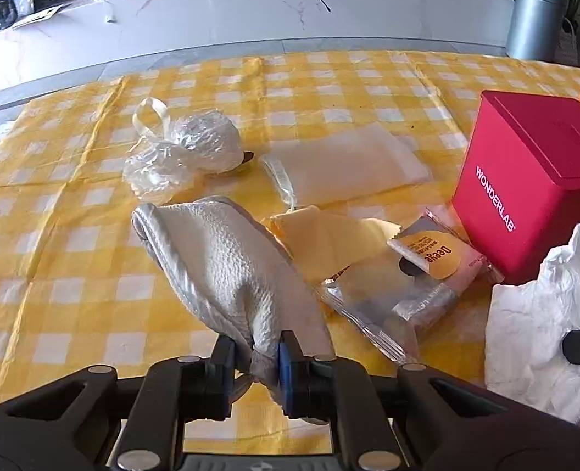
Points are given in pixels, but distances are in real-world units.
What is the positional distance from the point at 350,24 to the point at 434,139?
1.44m

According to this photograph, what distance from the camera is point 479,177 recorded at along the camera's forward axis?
311 mm

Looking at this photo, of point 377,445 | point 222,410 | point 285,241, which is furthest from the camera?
point 285,241

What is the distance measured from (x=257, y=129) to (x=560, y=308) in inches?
14.10

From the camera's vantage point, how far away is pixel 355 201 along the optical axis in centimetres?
36.9

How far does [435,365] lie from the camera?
0.859ft

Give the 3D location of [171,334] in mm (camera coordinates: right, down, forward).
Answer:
(-85, 71, 282)

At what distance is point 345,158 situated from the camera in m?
0.40

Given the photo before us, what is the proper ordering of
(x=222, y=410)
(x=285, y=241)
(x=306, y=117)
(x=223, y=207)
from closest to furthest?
1. (x=222, y=410)
2. (x=223, y=207)
3. (x=285, y=241)
4. (x=306, y=117)

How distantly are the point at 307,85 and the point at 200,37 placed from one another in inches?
51.96

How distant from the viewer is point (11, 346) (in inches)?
10.62

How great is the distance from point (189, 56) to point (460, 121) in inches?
55.66

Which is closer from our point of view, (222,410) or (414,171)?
(222,410)

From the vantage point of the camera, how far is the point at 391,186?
380 mm

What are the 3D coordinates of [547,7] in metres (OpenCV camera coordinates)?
(1.154, -1.002, 1.345)

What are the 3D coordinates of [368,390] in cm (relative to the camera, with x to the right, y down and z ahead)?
(1.8, 3.5, 8.7)

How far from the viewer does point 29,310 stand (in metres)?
0.29

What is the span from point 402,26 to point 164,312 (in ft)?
5.86

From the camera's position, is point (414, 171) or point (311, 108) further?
point (311, 108)

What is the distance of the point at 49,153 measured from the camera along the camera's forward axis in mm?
446

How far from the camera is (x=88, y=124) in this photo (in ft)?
1.59

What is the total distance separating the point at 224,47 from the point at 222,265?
66.99 inches

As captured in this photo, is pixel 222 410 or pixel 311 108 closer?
pixel 222 410
